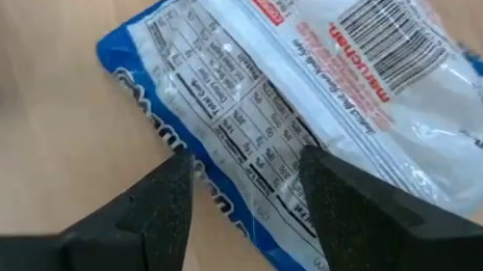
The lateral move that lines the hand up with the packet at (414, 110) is 5.2 centimeters right.
